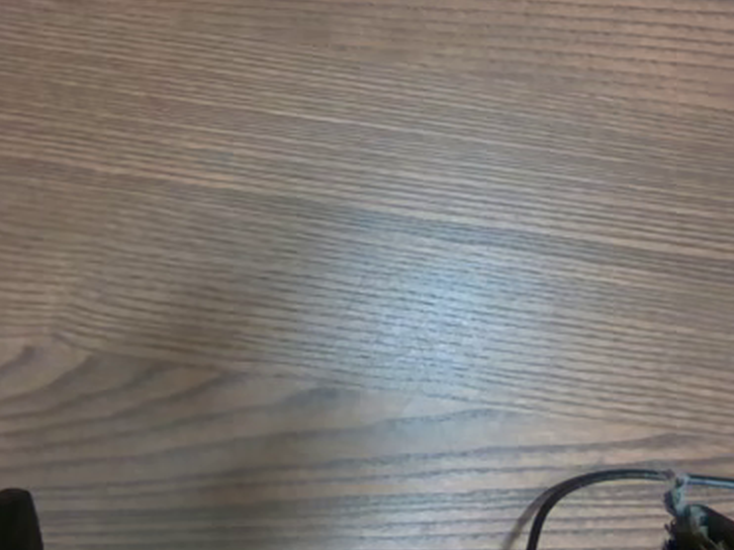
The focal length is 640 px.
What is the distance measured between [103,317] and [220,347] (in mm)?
58

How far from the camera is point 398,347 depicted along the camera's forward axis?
0.322 meters

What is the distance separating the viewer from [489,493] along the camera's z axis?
0.316m

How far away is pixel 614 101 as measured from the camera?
1.148ft

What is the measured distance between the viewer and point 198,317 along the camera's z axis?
0.315 metres

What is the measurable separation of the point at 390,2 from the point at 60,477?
291 mm

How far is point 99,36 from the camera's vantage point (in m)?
0.329

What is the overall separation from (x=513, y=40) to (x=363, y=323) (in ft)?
0.564

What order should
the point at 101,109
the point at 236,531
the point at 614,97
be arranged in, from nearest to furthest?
the point at 236,531 → the point at 101,109 → the point at 614,97

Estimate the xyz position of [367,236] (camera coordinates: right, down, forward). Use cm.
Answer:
(0.0, -1.9, 32.8)

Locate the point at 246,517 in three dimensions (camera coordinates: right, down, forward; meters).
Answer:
(-0.058, 0.117, 0.304)

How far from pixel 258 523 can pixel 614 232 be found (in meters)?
0.234

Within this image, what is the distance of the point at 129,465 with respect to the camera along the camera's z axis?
0.993 feet

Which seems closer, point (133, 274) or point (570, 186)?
point (133, 274)

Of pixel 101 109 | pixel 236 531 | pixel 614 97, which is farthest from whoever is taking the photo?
pixel 614 97

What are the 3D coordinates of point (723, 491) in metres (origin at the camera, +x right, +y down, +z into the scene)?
(0.184, 0.112, 0.327)

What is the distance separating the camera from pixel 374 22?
0.343 meters

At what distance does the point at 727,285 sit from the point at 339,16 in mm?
250

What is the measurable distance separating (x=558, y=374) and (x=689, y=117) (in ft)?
0.520

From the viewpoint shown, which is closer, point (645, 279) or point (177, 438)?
point (177, 438)

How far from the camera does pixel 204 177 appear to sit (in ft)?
1.065

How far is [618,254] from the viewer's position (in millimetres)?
339

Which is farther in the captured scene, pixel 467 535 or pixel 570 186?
pixel 570 186
